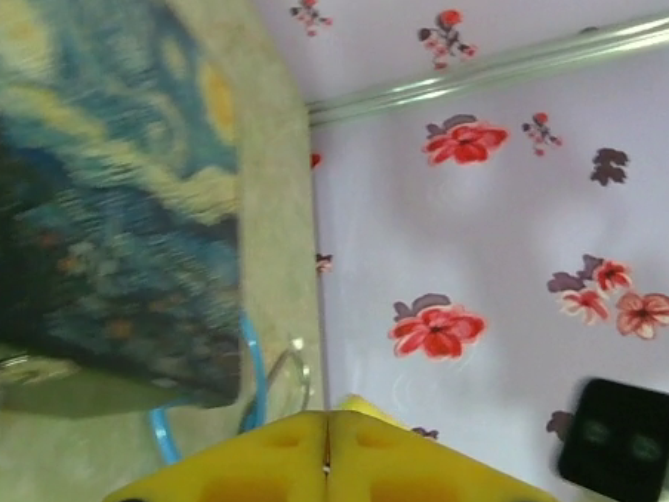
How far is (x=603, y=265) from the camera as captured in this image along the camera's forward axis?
0.716 metres

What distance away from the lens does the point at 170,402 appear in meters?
0.243

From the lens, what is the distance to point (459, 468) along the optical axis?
0.073 metres

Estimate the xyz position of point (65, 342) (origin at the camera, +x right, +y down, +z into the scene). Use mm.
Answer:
(-76, 26, 164)

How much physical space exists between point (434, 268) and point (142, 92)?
59.1 cm

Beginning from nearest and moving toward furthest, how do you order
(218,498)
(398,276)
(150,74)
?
(218,498), (150,74), (398,276)

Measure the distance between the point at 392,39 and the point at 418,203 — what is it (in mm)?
230

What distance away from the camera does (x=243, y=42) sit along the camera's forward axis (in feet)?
2.063

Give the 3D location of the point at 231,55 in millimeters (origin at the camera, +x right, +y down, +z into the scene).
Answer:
(-106, -200, 585)

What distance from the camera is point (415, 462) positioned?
7.4 cm

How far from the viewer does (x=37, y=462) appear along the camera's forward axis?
255 millimetres

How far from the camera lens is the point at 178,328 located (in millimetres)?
225

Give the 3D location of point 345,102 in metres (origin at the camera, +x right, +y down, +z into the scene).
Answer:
(0.017, -0.227, 0.885)

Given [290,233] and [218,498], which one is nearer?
[218,498]

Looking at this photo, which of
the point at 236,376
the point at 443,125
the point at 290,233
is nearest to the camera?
the point at 236,376

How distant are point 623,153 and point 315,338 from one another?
46.7 centimetres

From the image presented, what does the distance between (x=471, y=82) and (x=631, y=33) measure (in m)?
0.223

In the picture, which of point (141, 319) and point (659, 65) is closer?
point (141, 319)

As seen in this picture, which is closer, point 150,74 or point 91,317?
point 91,317

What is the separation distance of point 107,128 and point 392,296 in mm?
605

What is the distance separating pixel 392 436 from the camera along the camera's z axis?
0.268 feet

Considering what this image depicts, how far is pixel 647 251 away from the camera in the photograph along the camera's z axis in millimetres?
707

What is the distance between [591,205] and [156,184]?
65.6 cm
